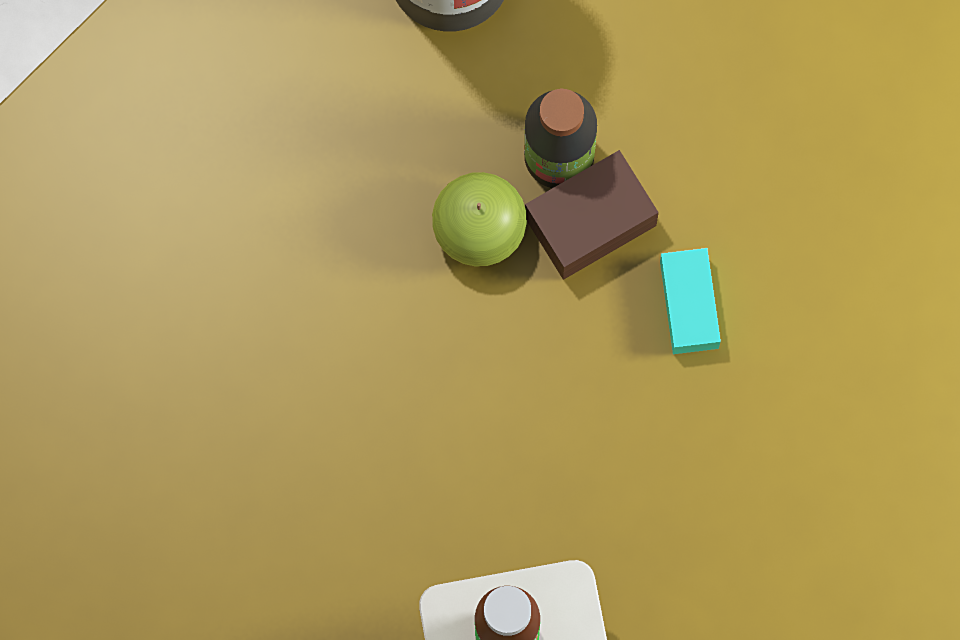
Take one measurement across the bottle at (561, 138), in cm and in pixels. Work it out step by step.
Real span: about 4.9 cm
Edges: (524, 138), (595, 138)
Span in pixels = 595 - 524 = 71 px
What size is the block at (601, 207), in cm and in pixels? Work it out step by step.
Real span: about 8.1 cm
Edges: (541, 243), (641, 185)
Span in pixels = sqrt((641 - 541)^2 + (243 - 185)^2) = 116 px
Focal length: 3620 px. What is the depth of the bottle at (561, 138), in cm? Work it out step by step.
Depth = focal length * real span / span in pixels = 3620 * 4.9 / 71 = 249.8 cm
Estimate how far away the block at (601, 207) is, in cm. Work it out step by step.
Depth = focal length * real span / span in pixels = 3620 * 8.1 / 116 = 252.8 cm
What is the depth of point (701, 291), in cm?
252.6
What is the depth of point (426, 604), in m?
2.424
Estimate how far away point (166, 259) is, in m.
2.556
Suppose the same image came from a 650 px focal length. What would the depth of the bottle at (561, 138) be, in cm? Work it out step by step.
Depth = focal length * real span / span in pixels = 650 * 4.9 / 71 = 44.9 cm
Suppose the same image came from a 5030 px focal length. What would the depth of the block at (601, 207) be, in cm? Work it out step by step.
Depth = focal length * real span / span in pixels = 5030 * 8.1 / 116 = 351.2 cm
